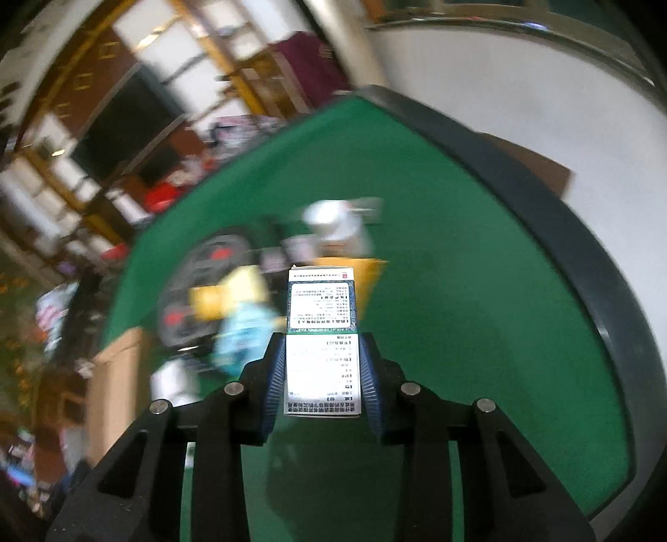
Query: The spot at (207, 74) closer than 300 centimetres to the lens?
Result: yes
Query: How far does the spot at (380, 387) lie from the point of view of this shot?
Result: 8.0 centimetres
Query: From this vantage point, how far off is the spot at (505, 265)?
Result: 17.3 centimetres
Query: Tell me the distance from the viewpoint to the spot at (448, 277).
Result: 19.3 centimetres
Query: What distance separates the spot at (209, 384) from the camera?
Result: 23.8 centimetres
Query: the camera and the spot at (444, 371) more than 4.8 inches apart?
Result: yes
